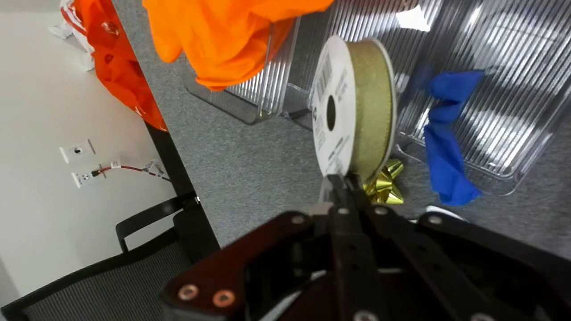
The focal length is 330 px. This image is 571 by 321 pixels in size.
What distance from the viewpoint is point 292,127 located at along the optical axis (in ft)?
1.109

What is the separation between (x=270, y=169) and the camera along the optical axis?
0.376m

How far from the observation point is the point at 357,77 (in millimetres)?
148

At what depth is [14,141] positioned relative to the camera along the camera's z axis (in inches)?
52.38

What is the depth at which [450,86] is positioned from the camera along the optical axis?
0.224 m

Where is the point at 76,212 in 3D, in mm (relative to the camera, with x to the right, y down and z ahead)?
(-924, 224, 1454)

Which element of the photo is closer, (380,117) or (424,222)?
(424,222)

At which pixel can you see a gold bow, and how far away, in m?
(386, 184), 0.276 m

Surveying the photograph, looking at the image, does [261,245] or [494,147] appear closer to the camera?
[261,245]

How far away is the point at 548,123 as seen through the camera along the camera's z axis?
21.0 centimetres

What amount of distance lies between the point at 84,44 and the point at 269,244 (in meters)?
1.697

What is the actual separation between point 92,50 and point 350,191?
163.7 cm

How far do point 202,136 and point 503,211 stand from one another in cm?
33.9

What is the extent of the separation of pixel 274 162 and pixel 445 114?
0.194 meters

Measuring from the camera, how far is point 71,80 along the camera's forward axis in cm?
151.1

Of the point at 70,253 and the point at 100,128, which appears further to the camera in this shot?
the point at 100,128

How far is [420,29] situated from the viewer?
233 mm

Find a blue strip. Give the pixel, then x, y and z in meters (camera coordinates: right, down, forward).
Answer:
(444, 143), at (0.106, -0.013, 0.219)

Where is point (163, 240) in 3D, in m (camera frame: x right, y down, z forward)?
(-0.416, 0.269, 1.119)
